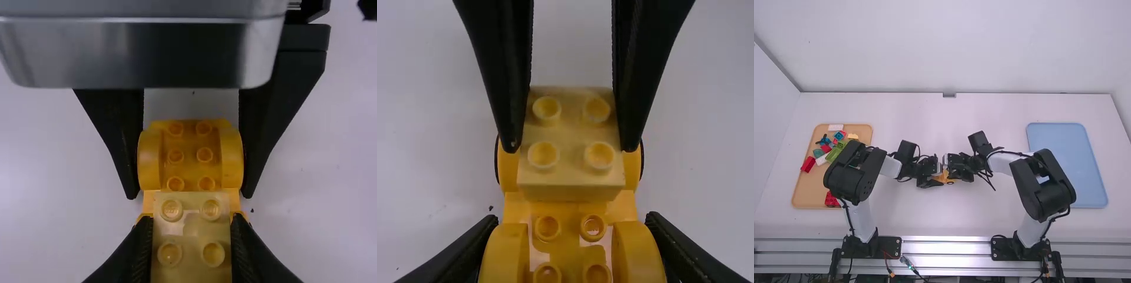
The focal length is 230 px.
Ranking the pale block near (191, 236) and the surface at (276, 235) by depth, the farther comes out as the surface at (276, 235).
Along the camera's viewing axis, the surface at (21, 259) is 13 cm out.
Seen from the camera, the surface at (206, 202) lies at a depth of 10 cm.
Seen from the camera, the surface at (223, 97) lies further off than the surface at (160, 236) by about 8 cm.
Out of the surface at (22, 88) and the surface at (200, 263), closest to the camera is the surface at (200, 263).
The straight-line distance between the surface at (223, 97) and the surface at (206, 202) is 9 cm.
